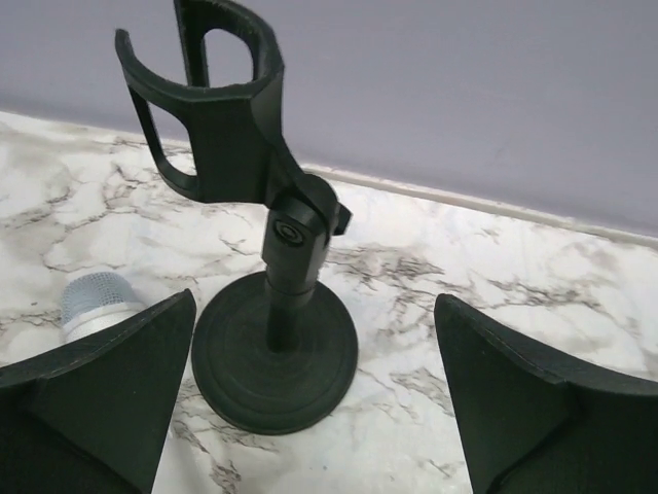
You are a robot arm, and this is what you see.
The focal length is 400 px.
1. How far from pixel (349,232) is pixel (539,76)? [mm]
179
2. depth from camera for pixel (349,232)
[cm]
34.3
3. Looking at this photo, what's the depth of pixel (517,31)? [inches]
9.9
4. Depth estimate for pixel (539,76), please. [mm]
277
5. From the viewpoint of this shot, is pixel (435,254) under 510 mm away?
Yes
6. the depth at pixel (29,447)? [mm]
68
